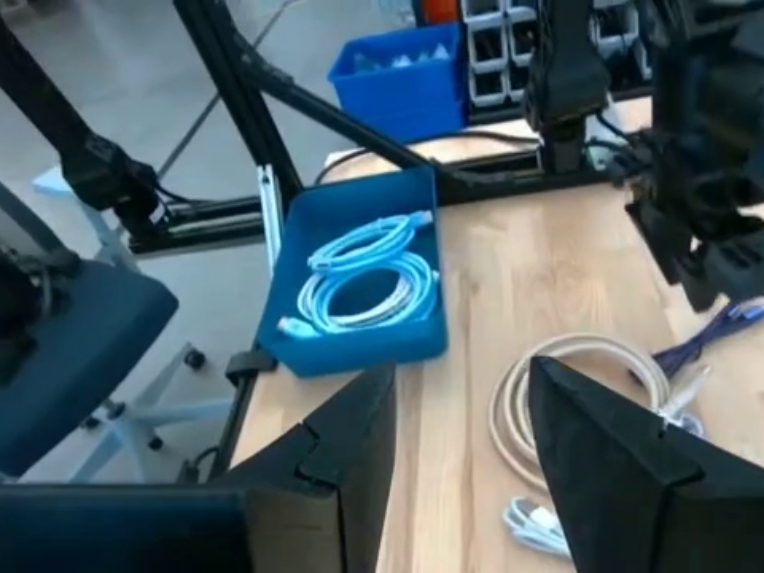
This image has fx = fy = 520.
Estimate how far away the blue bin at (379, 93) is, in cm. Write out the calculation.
True span ~ 55.7 cm
Edges: (332, 84), (459, 60)
Span in the image = sqrt((459 - 332)**2 + (84 - 60)**2) = 129 px
Distance = focal length * true span / span in the image = 520 * 55.7 / 129 = 224.5 cm
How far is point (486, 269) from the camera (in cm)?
58.8
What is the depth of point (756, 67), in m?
0.24
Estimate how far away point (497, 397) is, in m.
0.47
